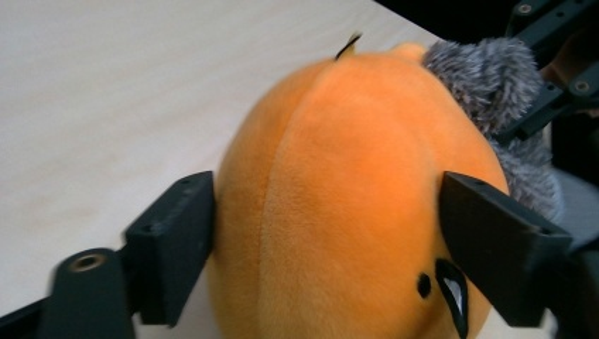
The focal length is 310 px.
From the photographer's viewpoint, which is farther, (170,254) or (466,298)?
(466,298)

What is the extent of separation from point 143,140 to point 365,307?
0.164m

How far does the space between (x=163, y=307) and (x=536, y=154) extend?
0.175 m

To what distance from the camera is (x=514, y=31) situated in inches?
6.57

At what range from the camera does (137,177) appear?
169 mm

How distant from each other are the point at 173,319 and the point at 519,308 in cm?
7.5

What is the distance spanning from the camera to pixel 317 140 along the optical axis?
83 mm

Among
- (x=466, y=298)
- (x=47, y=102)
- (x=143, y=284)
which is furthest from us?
(x=47, y=102)

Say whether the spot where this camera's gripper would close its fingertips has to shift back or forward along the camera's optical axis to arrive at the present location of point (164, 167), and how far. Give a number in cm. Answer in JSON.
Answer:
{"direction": "forward", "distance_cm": 6.4}

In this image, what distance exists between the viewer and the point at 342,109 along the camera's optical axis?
87 millimetres

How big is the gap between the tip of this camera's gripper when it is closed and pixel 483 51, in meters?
0.098

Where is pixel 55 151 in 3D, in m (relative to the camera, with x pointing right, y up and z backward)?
(-0.133, 0.010, -0.165)

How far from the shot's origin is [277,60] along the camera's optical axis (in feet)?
0.918

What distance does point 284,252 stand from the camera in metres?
0.077

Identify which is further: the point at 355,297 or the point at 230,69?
the point at 230,69

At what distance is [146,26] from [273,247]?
0.261m

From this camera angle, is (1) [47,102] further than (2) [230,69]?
No

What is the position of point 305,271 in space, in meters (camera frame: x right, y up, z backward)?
(0.002, -0.025, -0.076)

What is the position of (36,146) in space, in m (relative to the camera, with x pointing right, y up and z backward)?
(-0.143, 0.013, -0.165)

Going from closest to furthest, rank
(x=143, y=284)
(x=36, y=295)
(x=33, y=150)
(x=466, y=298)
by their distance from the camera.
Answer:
(x=143, y=284), (x=466, y=298), (x=36, y=295), (x=33, y=150)

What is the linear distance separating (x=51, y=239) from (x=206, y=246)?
101 mm

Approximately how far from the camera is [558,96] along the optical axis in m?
0.137

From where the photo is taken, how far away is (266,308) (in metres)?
0.077

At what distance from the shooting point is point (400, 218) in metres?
0.082

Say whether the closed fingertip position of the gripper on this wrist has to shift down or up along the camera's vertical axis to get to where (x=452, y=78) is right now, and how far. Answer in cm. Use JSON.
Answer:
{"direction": "up", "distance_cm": 4.9}

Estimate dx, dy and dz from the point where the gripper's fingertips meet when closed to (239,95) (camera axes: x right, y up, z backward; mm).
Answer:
(-56, 65, -122)

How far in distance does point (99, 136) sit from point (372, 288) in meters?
0.177
